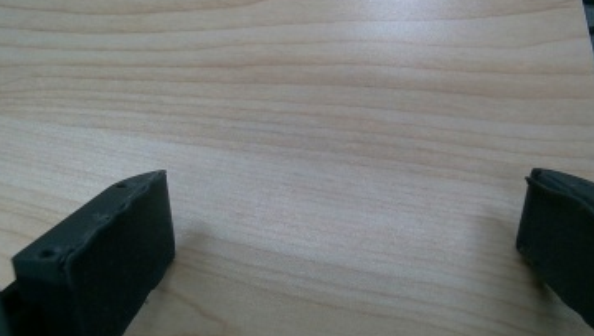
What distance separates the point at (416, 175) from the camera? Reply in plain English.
The point at (416, 175) sits 0.105 meters from the camera.
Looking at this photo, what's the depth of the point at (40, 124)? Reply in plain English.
By my estimate, the point at (40, 124) is 0.122 meters from the camera.
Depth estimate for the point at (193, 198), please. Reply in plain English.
By my estimate, the point at (193, 198) is 0.107 meters from the camera.
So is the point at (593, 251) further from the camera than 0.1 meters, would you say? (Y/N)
N
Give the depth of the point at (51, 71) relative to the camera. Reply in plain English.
The picture puts the point at (51, 71) at a depth of 0.133 meters.
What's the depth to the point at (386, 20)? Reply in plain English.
Seen from the camera, the point at (386, 20) lies at a depth of 0.134 meters.
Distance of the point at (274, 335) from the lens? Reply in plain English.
The scene depth at the point at (274, 335) is 0.089 meters.
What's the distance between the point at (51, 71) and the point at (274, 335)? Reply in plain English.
The Euclidean distance from the point at (51, 71) to the point at (274, 335) measures 0.121 meters.
